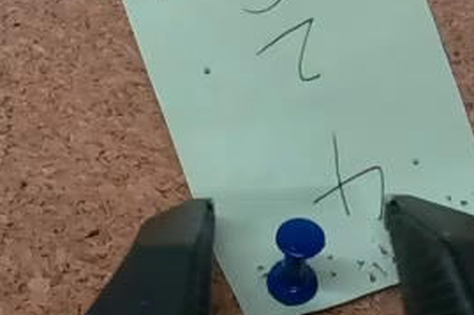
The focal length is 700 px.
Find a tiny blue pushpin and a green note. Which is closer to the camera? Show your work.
Tiny blue pushpin: at (300, 238), depth ~ 9.9 cm
Green note: at (284, 25), depth ~ 12.2 cm
Compare the depths: 9.9 < 12.2
Closer: tiny blue pushpin
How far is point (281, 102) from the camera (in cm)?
12.1
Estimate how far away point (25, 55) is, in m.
0.139
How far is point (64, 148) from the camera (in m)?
0.124
